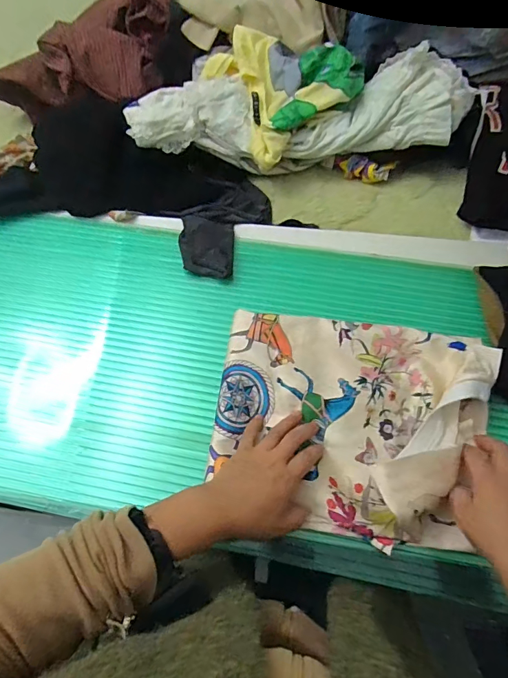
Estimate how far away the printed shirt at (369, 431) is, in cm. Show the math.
Edge pixels: (217, 395), (485, 433)
Real span ≈ 30.6 cm
Span in pixels = sqrt((485 - 217)^2 + (433 - 395)^2) = 271 px
Focal length ≈ 420 px
Distance = focal length * real span / span in pixels = 420 * 30.6 / 271 = 47.4 cm
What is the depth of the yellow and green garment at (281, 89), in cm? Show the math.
Edge pixels: (252, 159), (361, 65)
Real span ≈ 24.3 cm
Span in pixels = sqrt((361 - 252)^2 + (159 - 65)^2) = 144 px
Distance = focal length * real span / span in pixels = 420 * 24.3 / 144 = 70.9 cm
